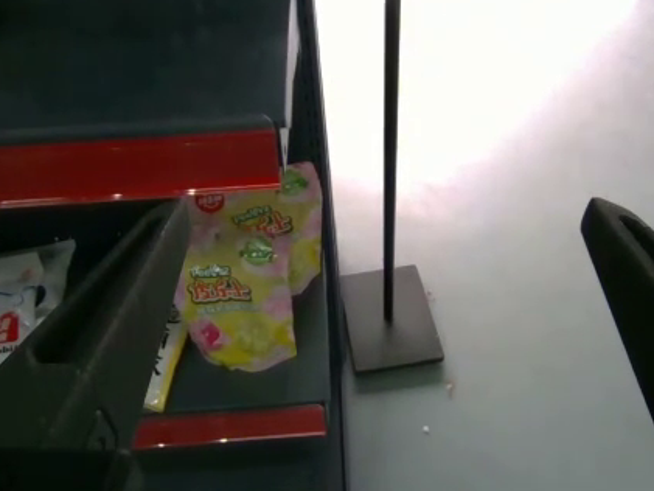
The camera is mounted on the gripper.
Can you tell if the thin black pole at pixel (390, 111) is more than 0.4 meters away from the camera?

Yes

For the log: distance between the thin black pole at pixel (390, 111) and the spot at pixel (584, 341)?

About 0.85 meters

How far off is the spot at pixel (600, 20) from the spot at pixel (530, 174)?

About 1.07 meters

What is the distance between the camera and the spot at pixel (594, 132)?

About 1.77 meters

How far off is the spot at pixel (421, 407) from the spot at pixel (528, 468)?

About 0.26 meters

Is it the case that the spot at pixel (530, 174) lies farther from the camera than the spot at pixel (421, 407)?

Yes

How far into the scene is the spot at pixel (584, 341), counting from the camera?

About 1.29 meters

